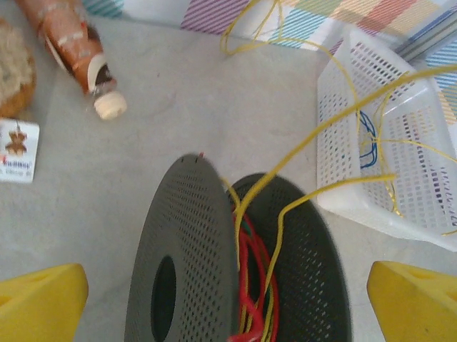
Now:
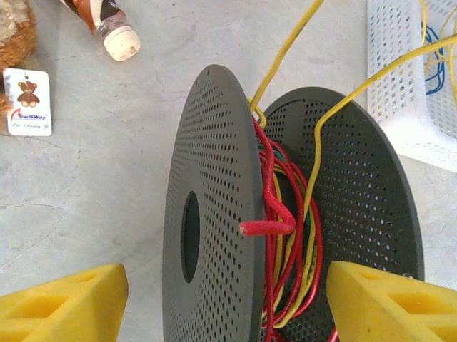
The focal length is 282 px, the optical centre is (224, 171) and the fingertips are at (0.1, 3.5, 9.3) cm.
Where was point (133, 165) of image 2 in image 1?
[108, 215]
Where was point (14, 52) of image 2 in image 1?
[12, 107]
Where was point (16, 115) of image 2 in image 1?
[1, 162]
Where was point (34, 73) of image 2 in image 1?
[26, 124]
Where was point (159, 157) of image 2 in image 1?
[134, 209]
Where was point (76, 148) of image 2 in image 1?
[54, 196]
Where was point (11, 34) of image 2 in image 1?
[15, 93]
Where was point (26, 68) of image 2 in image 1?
[19, 120]
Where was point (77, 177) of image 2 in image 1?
[51, 224]
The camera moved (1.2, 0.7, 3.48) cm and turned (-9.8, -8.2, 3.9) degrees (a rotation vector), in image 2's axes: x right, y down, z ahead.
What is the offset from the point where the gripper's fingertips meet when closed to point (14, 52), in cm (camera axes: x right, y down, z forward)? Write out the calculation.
Match in image 1: (12, 107)
Lens distortion: small
Without the rotation = (12, 107) rotated by (9.8, 8.2, -3.9) degrees = (56, 75)
Parallax in x = 56 - 14 = 42 px
Pixels from centre = 56 - 224 = -168 px
Depth = (focal length * move right - pixels from centre * move ahead) / parallax = (282 * 1.2 - (-168) * 3.48) / 42 = (338.4 - (-584.64)) / 42 = 923.04 / 42 = 22.0 cm
Right of the camera ~ -16.6 cm
Down from the camera ~ -9.5 cm
From the fingertips = (right, down, depth) - fingertips = (-16.6, -9.5, 22.0) - (0.1, 3.5, 9.3) = (-16.7, -13.0, 12.7) cm
If I closed now, would that point be between the fingertips? no
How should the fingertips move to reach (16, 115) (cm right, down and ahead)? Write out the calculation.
Match in image 1: (1, 162)
Lens distortion: small
Without the rotation = (1, 162) rotated by (9.8, 8.2, -3.9) degrees = (56, 129)
Parallax in x = 56 - 16 = 40 px
Pixels from centre = 56 - 224 = -168 px
Depth = (focal length * move right - pixels from centre * move ahead) / parallax = (282 * 1.2 - (-168) * 3.48) / 40 = (338.4 - (-584.64)) / 40 = 923.04 / 40 = 23.1 cm
Right of the camera ~ -17.3 cm
Down from the camera ~ -4.7 cm
From the fingertips = (right, down, depth) - fingertips = (-17.3, -4.7, 23.1) - (0.1, 3.5, 9.3) = (-17.4, -8.2, 13.8) cm
If I closed now, would that point be between the fingertips? no
